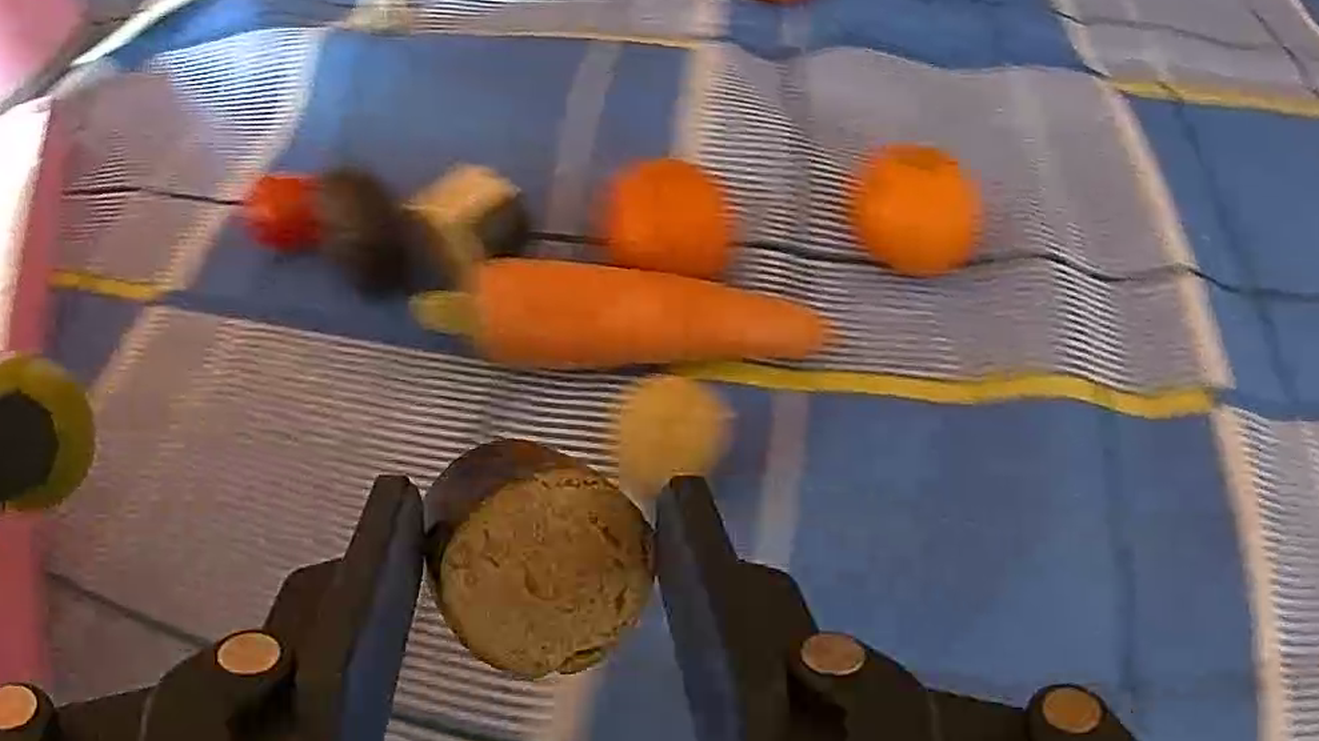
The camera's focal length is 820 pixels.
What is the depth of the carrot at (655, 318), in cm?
21.7
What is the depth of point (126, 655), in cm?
17.6
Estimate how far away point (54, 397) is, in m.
0.132
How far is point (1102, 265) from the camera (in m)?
0.210
